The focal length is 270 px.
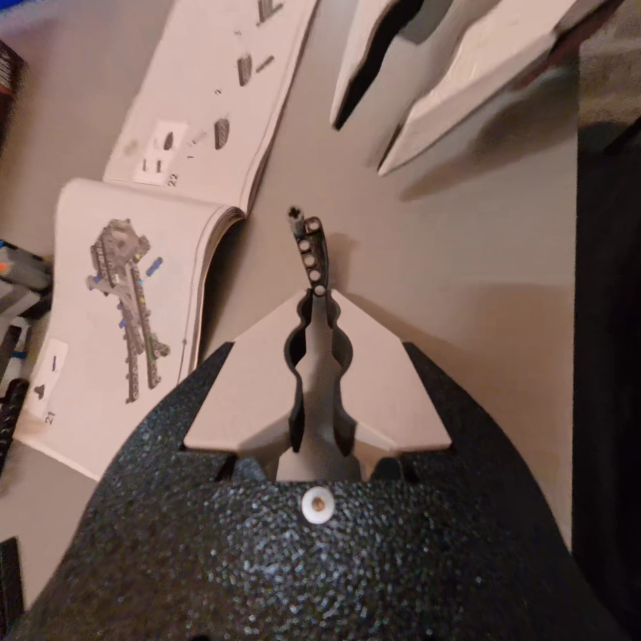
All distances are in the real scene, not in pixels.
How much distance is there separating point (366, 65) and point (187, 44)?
0.20m

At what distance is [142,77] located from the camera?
0.22 meters

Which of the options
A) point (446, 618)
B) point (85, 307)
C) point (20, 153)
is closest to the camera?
point (446, 618)

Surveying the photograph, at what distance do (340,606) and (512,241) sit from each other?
0.16 metres

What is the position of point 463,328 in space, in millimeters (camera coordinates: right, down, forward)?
(74, 4, 138)

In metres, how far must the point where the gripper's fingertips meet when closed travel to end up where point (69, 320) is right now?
0.18

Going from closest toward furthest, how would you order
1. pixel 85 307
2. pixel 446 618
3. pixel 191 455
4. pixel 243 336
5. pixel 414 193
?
1. pixel 446 618
2. pixel 191 455
3. pixel 243 336
4. pixel 414 193
5. pixel 85 307

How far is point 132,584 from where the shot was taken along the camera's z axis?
4.1 cm

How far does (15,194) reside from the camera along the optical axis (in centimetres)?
23.0

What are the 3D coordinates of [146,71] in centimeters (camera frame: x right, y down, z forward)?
(-14.2, -20.3, 22.0)

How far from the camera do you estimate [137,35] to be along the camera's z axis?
229 millimetres

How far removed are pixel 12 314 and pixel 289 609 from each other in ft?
0.85

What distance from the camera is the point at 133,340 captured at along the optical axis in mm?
172

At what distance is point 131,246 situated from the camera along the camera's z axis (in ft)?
0.54

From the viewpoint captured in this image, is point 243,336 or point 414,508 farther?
point 243,336

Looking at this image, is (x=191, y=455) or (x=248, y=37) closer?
(x=191, y=455)

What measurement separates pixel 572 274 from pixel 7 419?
0.35 metres

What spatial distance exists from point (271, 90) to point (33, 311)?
234mm

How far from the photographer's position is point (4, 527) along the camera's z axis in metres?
0.18

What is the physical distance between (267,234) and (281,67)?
0.410 feet

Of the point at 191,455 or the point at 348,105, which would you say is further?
the point at 348,105

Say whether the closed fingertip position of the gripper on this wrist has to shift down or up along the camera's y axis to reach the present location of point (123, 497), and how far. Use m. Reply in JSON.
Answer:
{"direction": "down", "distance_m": 0.050}

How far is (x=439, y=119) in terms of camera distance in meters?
0.10

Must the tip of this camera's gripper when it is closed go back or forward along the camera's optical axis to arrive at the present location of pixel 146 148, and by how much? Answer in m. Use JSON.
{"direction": "forward", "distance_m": 0.050}

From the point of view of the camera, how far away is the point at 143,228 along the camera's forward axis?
16.2 centimetres

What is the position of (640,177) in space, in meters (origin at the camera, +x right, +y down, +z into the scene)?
(0.167, -0.074, 0.140)

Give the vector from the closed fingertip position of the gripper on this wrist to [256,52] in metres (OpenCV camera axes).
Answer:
(-0.047, -0.181, 0.044)
